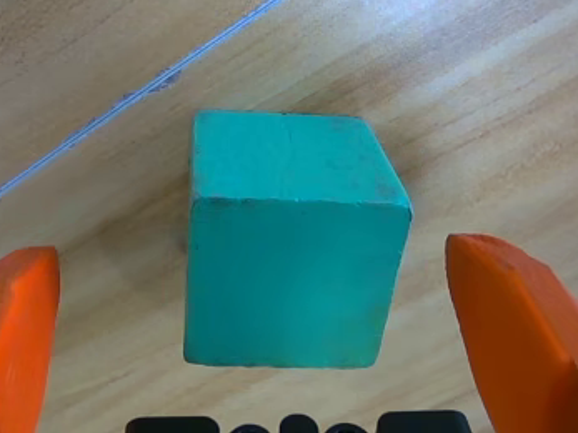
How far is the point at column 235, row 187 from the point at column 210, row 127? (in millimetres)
27 millimetres.

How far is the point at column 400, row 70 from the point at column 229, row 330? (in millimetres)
69 millimetres.

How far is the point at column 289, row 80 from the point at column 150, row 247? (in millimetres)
55 millimetres.

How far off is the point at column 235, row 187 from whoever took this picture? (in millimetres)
118 millimetres.

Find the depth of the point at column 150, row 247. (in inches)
6.5 inches.

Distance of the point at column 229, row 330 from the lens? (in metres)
0.130 metres.

